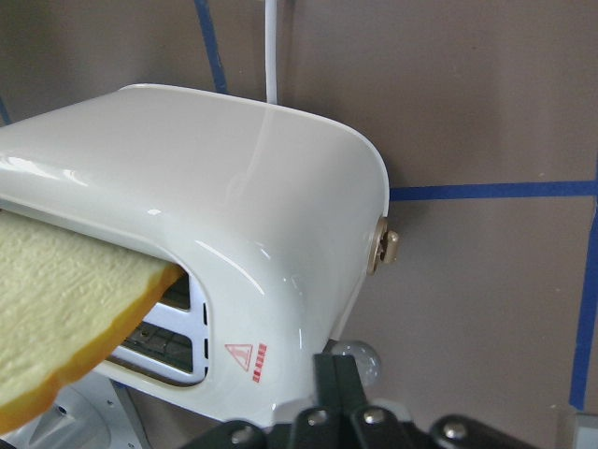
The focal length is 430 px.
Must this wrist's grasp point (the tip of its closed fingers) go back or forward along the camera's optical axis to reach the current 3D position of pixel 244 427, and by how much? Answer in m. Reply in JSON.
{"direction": "back", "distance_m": 0.055}

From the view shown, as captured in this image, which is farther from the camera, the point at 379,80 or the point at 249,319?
the point at 379,80

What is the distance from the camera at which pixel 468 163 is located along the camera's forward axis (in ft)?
0.912

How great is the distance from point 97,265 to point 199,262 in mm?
59

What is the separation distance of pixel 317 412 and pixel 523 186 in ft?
0.727

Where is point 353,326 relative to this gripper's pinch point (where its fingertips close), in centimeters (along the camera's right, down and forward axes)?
(3.1, 3.1, 21.3)

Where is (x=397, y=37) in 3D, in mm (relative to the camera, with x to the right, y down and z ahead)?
(56, -110, 259)

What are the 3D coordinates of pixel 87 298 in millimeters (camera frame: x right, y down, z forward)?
(-93, 33, 184)

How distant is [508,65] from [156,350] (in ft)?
0.823

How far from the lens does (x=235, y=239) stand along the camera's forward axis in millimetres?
172

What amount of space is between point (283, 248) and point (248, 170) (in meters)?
0.051

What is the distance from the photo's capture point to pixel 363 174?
25.6 centimetres

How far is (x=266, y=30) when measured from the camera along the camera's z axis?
0.278 metres

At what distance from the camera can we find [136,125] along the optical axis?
240 millimetres

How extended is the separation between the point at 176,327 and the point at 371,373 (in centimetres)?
9.4

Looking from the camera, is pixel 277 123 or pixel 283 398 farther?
pixel 277 123

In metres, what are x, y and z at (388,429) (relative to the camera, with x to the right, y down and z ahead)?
(0.021, 0.052, 0.108)

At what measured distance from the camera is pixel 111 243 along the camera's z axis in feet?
0.690

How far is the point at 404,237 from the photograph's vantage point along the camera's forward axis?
12.49 inches

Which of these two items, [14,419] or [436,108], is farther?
[436,108]

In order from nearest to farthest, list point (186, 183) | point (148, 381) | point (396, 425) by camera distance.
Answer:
1. point (396, 425)
2. point (186, 183)
3. point (148, 381)

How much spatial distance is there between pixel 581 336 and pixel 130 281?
0.988 feet

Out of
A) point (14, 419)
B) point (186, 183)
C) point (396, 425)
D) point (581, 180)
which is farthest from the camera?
point (581, 180)

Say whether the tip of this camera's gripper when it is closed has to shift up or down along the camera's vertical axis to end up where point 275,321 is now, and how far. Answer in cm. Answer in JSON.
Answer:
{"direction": "up", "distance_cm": 1.9}

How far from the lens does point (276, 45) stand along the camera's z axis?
28.5 cm

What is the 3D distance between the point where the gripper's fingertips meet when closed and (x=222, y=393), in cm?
7.4

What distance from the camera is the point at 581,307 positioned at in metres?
0.295
